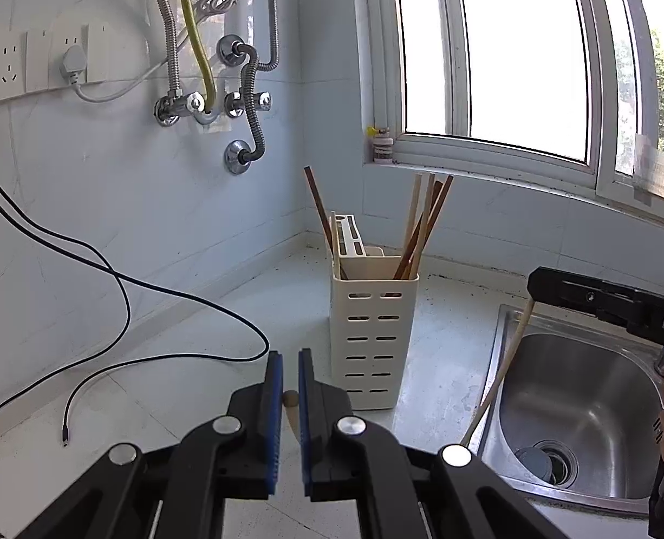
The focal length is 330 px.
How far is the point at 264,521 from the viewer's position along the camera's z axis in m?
0.23

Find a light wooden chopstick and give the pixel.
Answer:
(292, 408)

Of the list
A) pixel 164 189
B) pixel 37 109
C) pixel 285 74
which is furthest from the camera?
pixel 285 74

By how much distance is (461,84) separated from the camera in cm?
61.7

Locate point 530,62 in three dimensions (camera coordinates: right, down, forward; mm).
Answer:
(445, -446, 521)

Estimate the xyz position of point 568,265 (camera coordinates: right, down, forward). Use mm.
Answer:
(476, -13, 542)

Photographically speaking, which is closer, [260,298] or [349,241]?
[349,241]

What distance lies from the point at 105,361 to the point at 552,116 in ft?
3.12

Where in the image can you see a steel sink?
[575, 406]

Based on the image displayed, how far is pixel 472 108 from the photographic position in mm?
639

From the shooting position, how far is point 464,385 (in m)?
0.39

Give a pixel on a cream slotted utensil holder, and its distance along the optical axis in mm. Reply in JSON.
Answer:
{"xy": [372, 335], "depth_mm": 312}

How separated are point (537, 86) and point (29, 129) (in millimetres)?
884

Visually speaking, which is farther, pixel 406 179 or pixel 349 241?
pixel 406 179

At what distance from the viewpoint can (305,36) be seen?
0.62 m

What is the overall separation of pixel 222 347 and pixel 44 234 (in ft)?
0.99

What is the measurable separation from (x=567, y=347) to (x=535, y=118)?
472mm

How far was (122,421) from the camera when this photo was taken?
31.2cm

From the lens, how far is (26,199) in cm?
26.2

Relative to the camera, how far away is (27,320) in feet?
0.94
